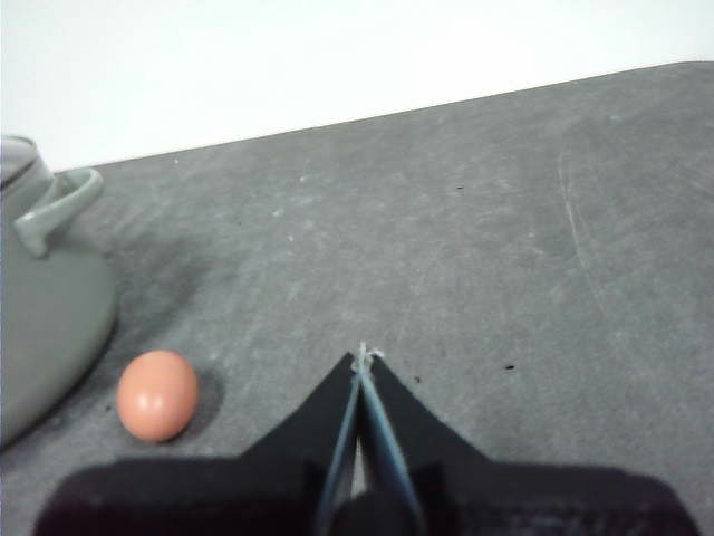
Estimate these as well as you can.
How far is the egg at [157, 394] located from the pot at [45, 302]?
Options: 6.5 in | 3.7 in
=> 3.7 in
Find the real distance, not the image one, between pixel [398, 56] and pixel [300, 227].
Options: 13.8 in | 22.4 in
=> 13.8 in
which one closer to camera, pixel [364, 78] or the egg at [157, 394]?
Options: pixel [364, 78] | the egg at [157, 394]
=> the egg at [157, 394]
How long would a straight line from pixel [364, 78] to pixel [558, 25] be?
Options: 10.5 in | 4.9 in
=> 10.5 in
